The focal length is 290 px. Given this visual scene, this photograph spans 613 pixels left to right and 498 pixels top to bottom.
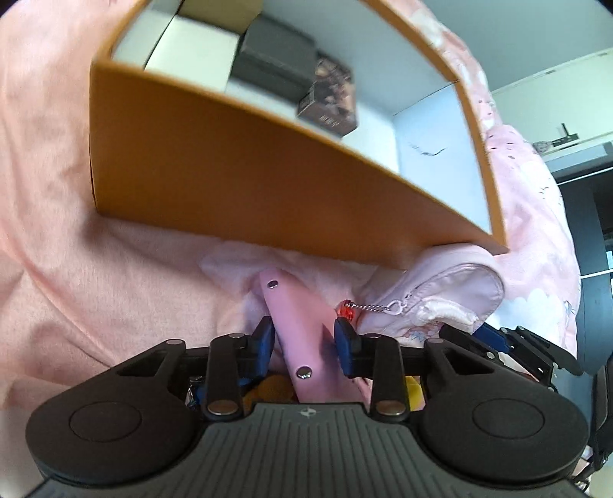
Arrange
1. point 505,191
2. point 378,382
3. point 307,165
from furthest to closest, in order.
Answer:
1. point 505,191
2. point 307,165
3. point 378,382

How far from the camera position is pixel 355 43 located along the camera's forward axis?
0.720 feet

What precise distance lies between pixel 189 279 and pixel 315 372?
0.088m

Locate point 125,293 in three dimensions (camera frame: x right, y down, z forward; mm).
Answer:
(-92, 16, 122)

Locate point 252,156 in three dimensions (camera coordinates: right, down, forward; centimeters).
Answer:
(-1.8, -3.3, 8.7)

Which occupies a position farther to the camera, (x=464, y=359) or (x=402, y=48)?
(x=402, y=48)

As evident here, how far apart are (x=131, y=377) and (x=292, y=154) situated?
0.082m

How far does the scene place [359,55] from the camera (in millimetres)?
236

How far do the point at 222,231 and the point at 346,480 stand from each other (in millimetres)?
145

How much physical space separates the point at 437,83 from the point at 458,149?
86 mm

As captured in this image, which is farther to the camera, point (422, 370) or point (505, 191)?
point (505, 191)

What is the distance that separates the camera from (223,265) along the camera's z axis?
0.174 meters

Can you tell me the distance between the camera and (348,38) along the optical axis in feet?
0.700

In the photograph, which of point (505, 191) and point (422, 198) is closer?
point (422, 198)

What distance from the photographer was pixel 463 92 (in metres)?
0.255

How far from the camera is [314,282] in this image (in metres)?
0.216

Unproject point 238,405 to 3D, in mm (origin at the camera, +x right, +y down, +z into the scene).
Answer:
(-17, 35, 62)

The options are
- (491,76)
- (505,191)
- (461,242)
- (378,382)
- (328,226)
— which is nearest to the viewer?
(378,382)

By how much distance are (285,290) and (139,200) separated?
9.0 cm

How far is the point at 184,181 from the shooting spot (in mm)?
100

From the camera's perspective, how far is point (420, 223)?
0.151 metres

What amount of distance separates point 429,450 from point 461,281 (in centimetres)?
15.7

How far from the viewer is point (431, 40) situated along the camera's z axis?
445 millimetres
